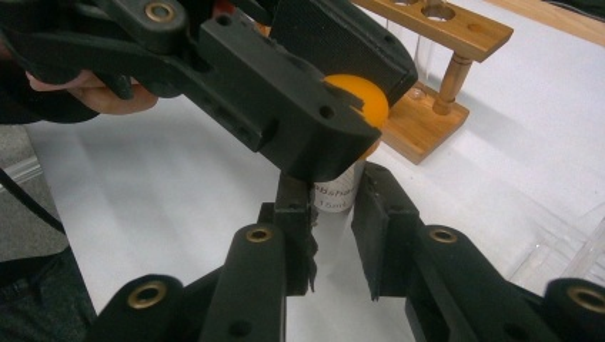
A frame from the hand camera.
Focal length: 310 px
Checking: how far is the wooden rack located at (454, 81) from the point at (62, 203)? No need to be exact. Just about 30 centimetres.
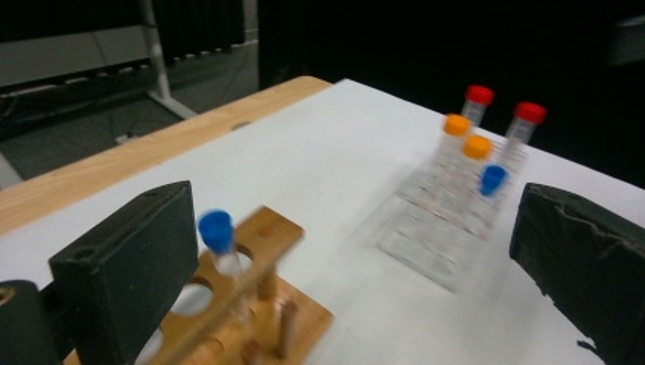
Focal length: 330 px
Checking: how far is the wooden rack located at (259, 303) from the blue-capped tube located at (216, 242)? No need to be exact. Just about 10 centimetres.
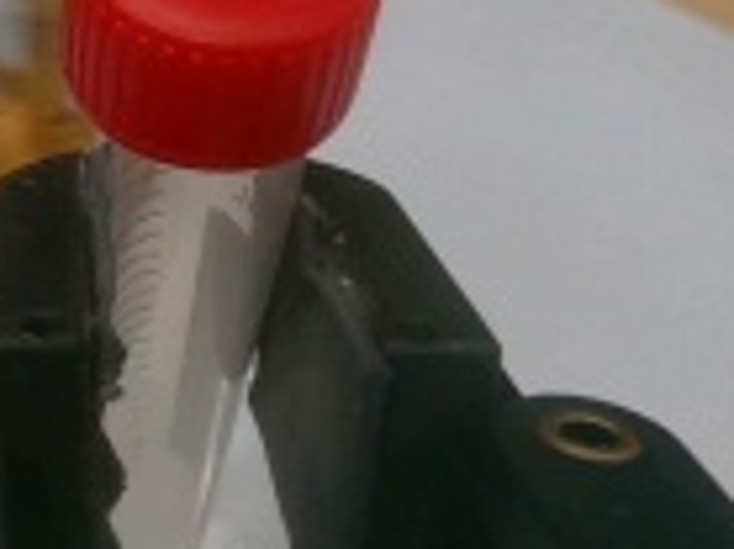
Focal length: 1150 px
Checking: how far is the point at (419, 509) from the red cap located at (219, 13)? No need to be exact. Just about 4 centimetres.
